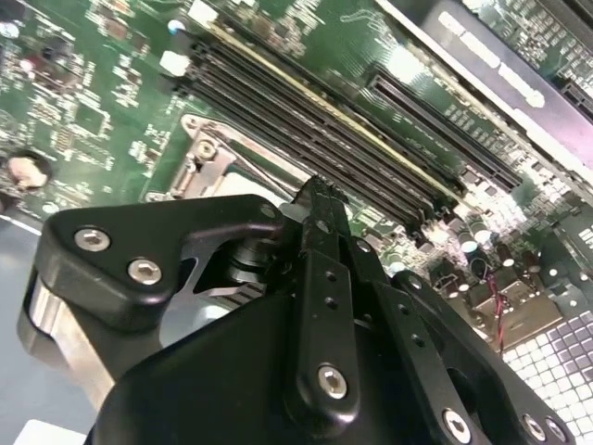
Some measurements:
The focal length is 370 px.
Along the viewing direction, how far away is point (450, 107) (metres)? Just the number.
0.165
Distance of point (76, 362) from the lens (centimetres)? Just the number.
6.8
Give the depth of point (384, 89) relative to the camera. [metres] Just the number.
0.154
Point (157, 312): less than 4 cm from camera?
nope
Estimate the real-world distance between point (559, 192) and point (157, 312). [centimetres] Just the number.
20.1
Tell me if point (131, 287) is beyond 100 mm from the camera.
nope
